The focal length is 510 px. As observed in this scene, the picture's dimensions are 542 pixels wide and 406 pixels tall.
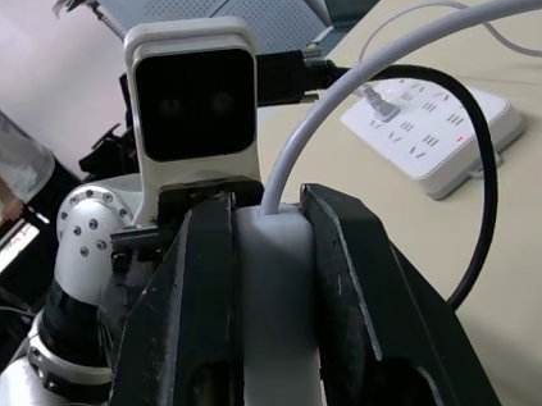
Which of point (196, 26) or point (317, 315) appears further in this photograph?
point (196, 26)

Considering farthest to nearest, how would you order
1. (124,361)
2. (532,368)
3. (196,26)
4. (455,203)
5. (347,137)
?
1. (347,137)
2. (455,203)
3. (532,368)
4. (196,26)
5. (124,361)

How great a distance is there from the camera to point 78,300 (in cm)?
26.1

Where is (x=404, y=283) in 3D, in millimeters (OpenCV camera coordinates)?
(17, 10, 69)

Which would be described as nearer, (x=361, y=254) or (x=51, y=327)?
(x=361, y=254)

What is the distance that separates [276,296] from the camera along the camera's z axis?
86mm

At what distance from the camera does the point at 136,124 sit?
0.169 meters

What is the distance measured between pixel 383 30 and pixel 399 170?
0.295 m

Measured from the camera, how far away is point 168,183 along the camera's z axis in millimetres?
183

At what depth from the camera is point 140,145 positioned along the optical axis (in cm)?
17.3

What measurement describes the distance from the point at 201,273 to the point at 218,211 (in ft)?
0.058

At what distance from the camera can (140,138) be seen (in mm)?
171

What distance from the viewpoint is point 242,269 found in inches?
3.32

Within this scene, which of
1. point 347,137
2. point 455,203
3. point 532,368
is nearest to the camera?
point 532,368

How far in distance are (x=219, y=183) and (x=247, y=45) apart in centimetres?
5.1

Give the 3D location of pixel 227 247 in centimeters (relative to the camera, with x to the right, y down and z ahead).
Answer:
(-0.6, 0.6, 7.4)

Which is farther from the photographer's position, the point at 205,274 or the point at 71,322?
the point at 71,322

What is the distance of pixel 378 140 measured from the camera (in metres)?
0.437

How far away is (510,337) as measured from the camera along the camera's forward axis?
0.282m

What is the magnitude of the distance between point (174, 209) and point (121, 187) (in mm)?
102

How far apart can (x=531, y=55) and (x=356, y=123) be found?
150 mm

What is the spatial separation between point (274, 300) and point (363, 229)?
20mm

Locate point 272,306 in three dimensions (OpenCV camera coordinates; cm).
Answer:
(0.0, 1.7, 8.6)
